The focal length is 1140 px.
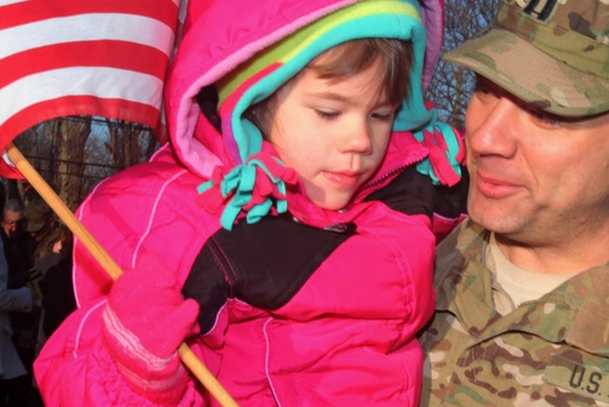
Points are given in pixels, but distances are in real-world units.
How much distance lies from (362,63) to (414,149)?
0.35m

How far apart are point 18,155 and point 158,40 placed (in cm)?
49

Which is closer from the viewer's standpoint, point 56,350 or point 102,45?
point 56,350

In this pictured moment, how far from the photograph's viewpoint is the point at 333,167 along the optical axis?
2461mm

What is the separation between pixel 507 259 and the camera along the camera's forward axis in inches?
105

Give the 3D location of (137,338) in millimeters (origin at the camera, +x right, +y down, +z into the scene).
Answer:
(-294, 239, 2024)

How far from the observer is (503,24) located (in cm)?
262

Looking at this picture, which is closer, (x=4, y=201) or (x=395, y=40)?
(x=395, y=40)

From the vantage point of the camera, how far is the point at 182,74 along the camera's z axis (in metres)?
2.47

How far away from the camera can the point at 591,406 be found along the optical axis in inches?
90.5

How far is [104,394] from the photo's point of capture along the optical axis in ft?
6.75

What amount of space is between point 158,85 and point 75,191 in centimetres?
3013

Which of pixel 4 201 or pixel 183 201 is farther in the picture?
pixel 4 201

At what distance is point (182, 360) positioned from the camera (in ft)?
7.09

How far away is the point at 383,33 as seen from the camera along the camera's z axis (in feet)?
8.09

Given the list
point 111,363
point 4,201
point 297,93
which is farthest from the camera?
point 4,201

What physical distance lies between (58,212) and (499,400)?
100 centimetres

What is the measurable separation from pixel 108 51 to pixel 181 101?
41 cm

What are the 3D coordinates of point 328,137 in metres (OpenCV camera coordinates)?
(0.05, -0.14, 2.47)

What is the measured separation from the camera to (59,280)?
833 cm

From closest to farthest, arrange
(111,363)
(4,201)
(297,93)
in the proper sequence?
(111,363) → (297,93) → (4,201)

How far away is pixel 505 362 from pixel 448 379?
0.14 meters

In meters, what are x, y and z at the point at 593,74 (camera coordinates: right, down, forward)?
(0.63, -0.28, 2.46)
